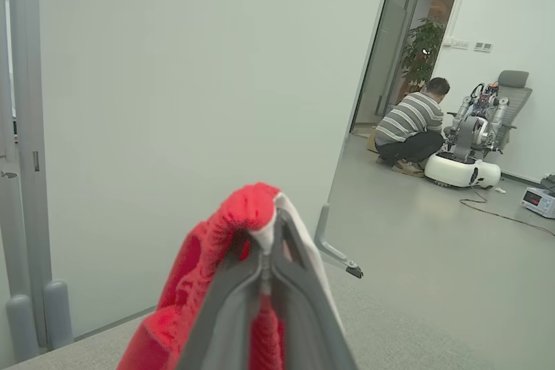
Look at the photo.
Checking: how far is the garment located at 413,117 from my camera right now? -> Depth: 2.57 m.
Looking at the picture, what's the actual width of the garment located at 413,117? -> I'd say 0.30 m.
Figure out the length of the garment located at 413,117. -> Estimated 0.48 m.
